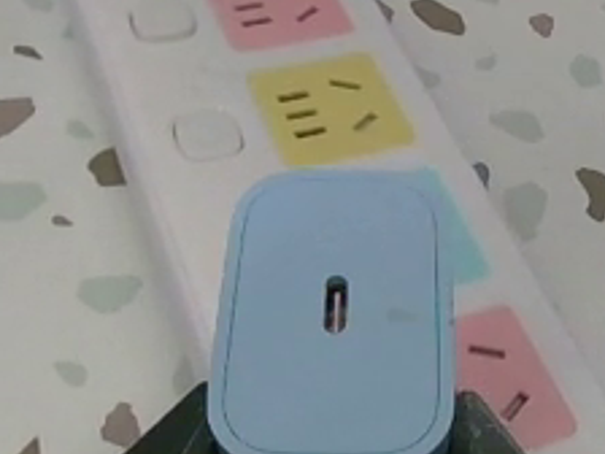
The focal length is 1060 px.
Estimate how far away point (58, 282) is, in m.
0.26
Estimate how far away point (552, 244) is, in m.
0.28
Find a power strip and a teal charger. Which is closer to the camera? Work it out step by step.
Power strip: at (247, 52), depth ~ 27.1 cm
Teal charger: at (330, 390), depth ~ 11.6 cm
Compare the depths: 11.6 < 27.1
Answer: teal charger
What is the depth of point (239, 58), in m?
0.27
